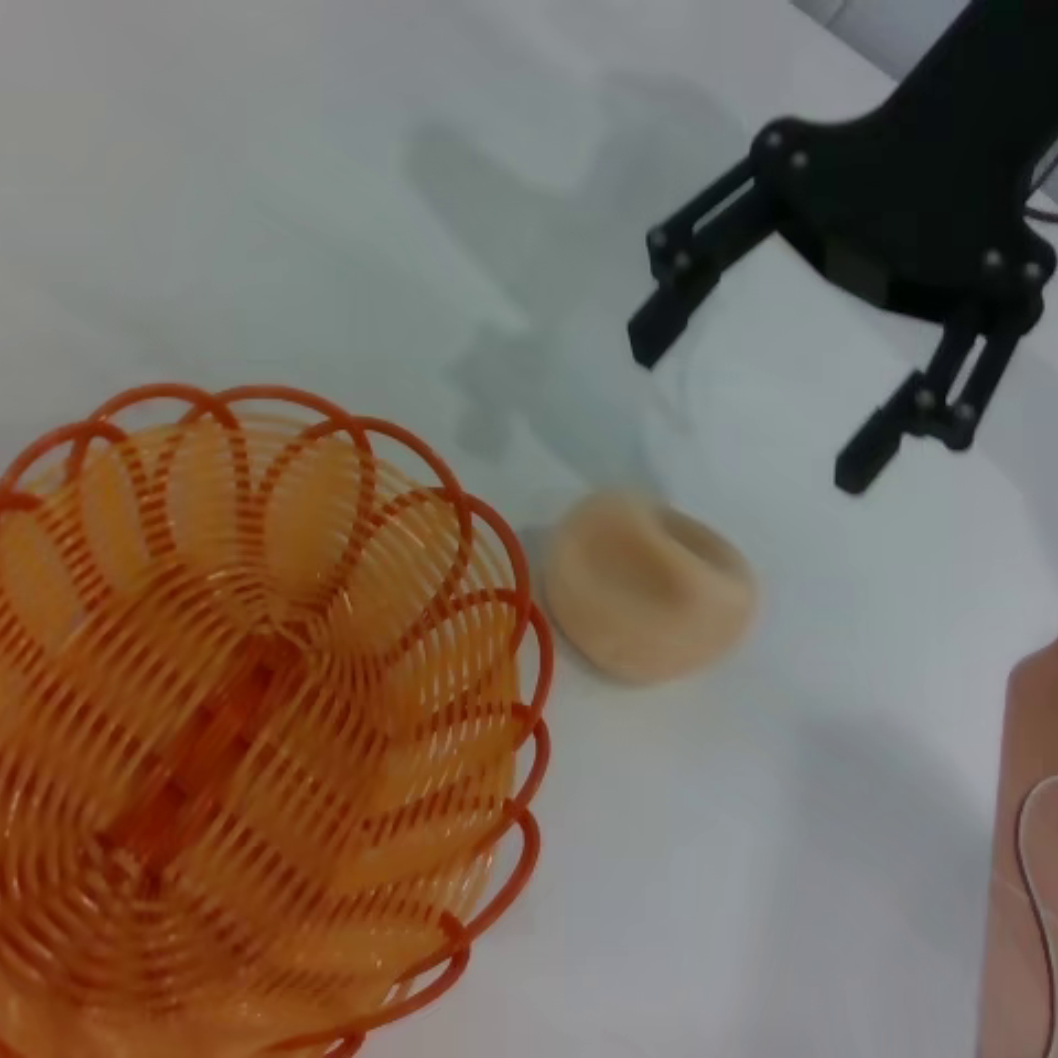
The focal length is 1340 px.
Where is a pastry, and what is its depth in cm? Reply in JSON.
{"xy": [649, 583], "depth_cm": 37.1}
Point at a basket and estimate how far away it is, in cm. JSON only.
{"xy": [203, 739], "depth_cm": 29.9}
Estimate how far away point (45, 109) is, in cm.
42.6
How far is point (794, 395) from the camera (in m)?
0.535
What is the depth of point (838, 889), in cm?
38.7
